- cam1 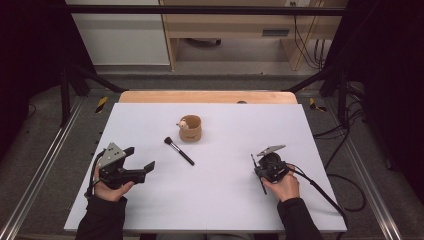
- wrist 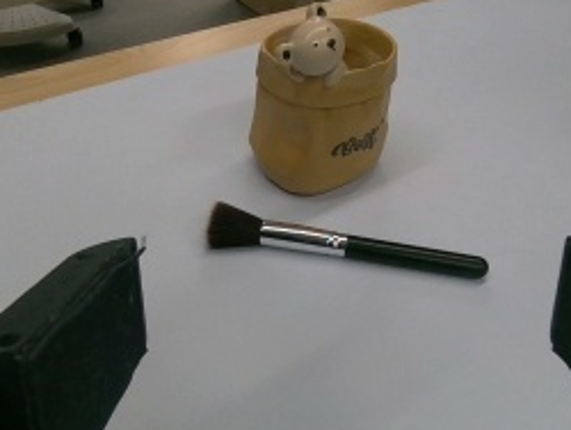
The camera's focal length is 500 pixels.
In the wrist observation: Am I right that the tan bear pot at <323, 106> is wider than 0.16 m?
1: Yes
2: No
2: No
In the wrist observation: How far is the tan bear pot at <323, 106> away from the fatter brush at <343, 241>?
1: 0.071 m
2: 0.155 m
1: 0.071 m
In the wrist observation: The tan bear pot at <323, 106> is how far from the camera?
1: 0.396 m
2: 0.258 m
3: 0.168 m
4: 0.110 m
2: 0.258 m
